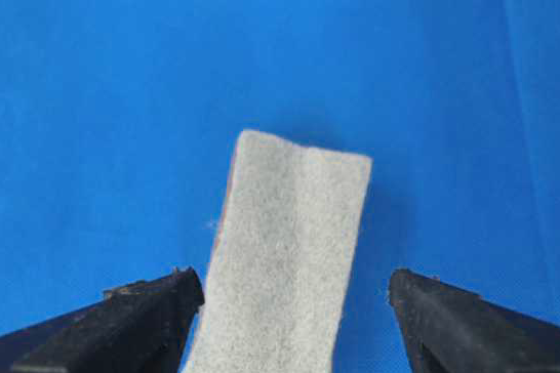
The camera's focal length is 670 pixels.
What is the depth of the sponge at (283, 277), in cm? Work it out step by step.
Real size ≈ 5.2 cm
Endpoints: (212, 261), (345, 292)
Apparent size = √((345 - 212)² + (292 - 261)²) = 137 px
Distance from the camera = focal length × real size / apparent size = 670 × 5.2 / 137 = 25.4 cm
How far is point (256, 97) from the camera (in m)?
0.30
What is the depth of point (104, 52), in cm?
29.6
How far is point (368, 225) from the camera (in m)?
0.29
